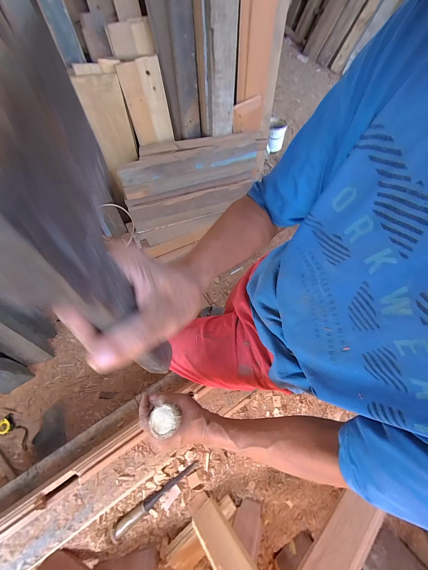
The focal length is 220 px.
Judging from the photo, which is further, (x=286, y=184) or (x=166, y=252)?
(x=166, y=252)

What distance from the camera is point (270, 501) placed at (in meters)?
0.745

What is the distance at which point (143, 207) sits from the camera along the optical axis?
1089 mm

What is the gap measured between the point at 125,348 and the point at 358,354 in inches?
10.24

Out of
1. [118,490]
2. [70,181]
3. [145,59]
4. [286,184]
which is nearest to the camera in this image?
[286,184]

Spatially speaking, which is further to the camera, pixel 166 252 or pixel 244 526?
pixel 166 252

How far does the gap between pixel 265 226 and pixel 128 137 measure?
118.9 centimetres

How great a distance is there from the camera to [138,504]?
73.5 centimetres

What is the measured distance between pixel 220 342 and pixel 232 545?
587mm

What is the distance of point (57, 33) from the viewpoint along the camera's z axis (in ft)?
2.691

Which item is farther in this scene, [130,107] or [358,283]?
[130,107]

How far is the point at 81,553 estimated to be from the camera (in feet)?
2.359

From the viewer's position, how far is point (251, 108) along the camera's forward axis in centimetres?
130.1

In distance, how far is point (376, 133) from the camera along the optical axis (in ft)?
0.615

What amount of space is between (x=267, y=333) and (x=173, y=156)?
0.996 metres

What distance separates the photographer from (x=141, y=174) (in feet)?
3.364

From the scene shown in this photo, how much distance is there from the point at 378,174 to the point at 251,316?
0.341 meters

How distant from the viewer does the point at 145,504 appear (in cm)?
72.7

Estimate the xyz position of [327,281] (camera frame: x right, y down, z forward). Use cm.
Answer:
(15.5, -0.5, 30.6)

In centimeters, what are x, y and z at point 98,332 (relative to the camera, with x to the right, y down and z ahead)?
(-7.8, 3.2, 15.1)

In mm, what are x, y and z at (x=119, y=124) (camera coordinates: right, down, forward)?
(-468, -793, 1106)

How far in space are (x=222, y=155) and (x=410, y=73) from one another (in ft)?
3.444

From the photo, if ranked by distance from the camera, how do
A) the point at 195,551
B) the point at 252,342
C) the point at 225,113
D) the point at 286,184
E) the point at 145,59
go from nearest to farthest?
the point at 286,184 → the point at 252,342 → the point at 195,551 → the point at 145,59 → the point at 225,113
